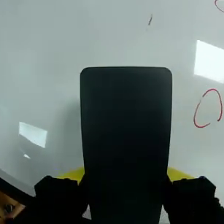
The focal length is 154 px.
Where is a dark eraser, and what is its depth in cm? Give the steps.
Pixel: (126, 143)
Endpoints: (82, 151), (168, 151)
Size in pixels = 168 - 82 = 86 px
Physical size: about 4.9 cm
Distance = focal length * physical size / size in pixels = 154 * 4.9 / 86 = 8.8 cm
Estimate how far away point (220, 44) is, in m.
0.143
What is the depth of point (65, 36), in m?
0.153
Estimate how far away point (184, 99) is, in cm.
14.7
